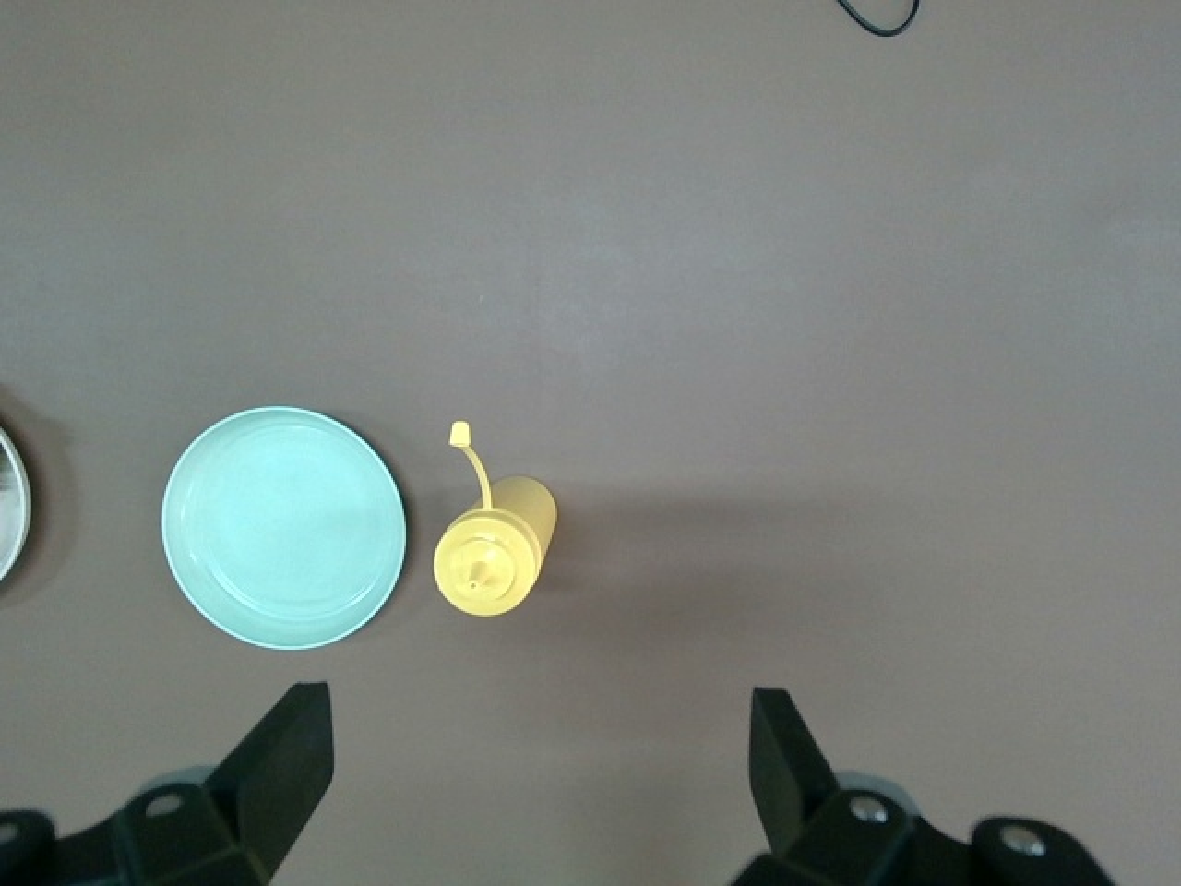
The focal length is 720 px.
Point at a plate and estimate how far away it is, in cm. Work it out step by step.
Location: (285, 515)
Edges: (163, 527), (405, 527)
Size in the image = 405 - 163 = 242 px
Actual size ≈ 19.5 cm
Distance = focal length * actual size / size in the image = 720 * 19.5 / 242 = 58.0 cm
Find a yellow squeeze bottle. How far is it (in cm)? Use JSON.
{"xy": [489, 552], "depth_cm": 41.6}
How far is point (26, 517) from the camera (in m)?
0.578
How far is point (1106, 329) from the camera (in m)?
0.562
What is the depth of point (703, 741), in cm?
60.3
